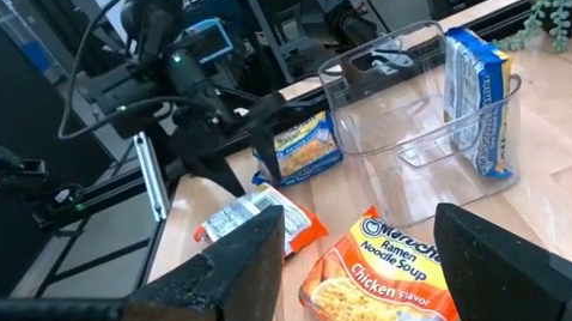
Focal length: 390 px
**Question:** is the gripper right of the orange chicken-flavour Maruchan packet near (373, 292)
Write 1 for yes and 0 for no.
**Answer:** 0

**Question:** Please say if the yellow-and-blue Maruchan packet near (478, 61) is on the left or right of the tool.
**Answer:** right

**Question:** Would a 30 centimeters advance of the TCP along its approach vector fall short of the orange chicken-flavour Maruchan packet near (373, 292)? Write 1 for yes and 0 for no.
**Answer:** 0

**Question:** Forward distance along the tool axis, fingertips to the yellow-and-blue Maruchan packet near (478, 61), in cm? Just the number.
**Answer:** 25.2

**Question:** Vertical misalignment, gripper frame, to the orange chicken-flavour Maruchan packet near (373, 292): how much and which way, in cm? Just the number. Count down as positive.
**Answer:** 15.3

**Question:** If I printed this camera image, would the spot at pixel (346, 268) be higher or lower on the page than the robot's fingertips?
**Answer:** lower

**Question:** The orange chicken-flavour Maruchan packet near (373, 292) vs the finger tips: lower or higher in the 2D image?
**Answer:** lower

